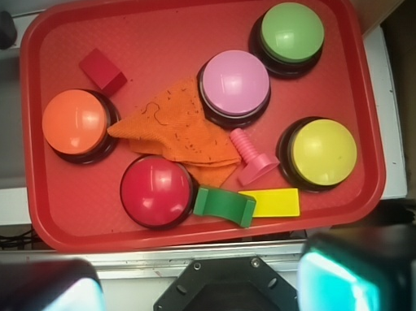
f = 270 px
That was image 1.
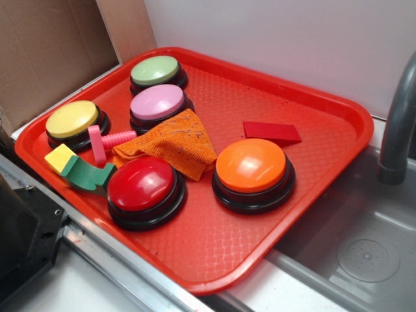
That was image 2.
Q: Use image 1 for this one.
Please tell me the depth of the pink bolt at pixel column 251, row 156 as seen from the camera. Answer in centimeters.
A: Close to 28.5cm.
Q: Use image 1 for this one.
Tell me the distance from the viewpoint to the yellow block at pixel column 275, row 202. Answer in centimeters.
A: It's 29.2cm away.
